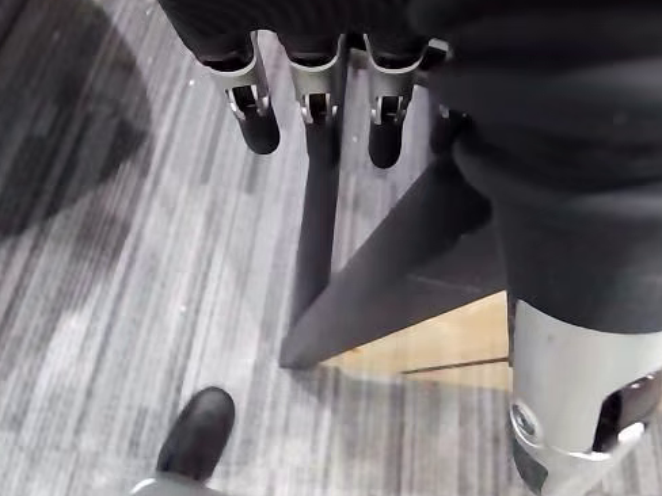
> What's the camera depth reading for the spot at x=120, y=212?
64.1 centimetres
> What's the spatial distance between the spot at x=415, y=248 and the spot at x=427, y=489?
55.6 centimetres
> Any idea how far the spot at x=522, y=263 is from the spot at x=506, y=232?
0.7 centimetres
> how far between the spot at x=96, y=44 and the spot at x=411, y=228
77.9 centimetres
> For this image, determine the depth of the spot at x=506, y=232.
7.5 centimetres
